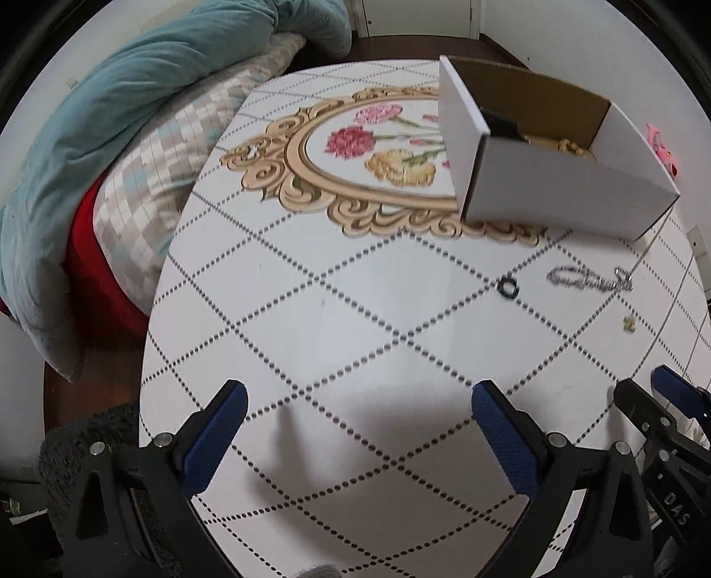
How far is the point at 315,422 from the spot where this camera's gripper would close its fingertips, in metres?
0.04

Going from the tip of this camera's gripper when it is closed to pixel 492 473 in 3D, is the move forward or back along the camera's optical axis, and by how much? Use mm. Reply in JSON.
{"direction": "back", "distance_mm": 19}

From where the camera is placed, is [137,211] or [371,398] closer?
[371,398]

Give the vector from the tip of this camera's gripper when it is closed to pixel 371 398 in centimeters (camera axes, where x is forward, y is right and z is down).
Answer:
(0.6, 0.7, 1.5)

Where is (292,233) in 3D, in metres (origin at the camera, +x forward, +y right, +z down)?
(0.178, -0.045, -0.047)

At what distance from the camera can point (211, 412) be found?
8.1 cm

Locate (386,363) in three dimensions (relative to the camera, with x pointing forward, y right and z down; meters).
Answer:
(0.141, 0.015, 0.032)

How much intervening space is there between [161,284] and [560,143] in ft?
1.25

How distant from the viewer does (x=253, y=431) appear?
0.14 meters

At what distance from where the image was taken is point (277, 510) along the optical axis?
119mm

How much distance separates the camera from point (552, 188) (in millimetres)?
118

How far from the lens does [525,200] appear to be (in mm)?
133

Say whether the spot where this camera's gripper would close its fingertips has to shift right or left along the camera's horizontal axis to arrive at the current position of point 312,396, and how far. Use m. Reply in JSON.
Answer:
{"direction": "left", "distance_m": 0.025}

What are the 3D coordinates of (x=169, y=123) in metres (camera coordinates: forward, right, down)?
(0.238, -0.252, -0.239)

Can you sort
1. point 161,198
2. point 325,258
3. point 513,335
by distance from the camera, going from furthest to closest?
point 161,198 → point 325,258 → point 513,335

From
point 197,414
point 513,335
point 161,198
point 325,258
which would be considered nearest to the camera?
point 197,414

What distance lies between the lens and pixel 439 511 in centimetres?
10.9

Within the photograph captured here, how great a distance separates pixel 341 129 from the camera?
21.3 centimetres

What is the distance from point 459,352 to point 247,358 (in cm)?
12.2

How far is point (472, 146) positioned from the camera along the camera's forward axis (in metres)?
0.11

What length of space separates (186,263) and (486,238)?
220 mm

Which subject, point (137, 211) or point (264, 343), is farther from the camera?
point (137, 211)

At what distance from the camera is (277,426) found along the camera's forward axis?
0.449ft

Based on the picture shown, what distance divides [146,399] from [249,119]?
0.999 feet

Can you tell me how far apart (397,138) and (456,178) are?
7.2 cm

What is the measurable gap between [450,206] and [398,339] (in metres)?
0.10

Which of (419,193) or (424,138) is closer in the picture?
(419,193)
